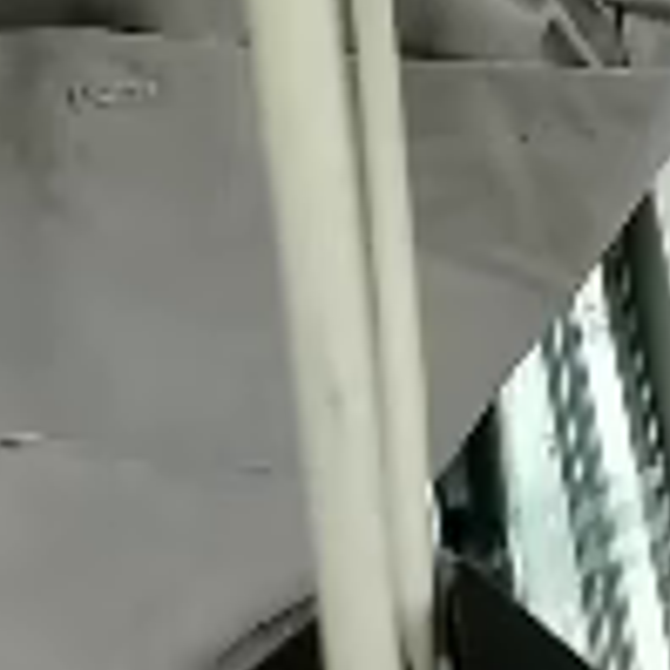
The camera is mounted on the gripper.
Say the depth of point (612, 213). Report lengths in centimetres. It's roughly 33.2 centimetres from the lens.
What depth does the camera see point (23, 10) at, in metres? 0.318 metres from the camera.
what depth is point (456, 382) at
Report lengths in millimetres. The camera is 314 millimetres from point (456, 382).
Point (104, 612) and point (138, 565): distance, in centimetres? About 1.0 centimetres, straight-line.
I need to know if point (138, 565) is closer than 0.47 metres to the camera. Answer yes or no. yes
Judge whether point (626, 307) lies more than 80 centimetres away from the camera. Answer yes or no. no
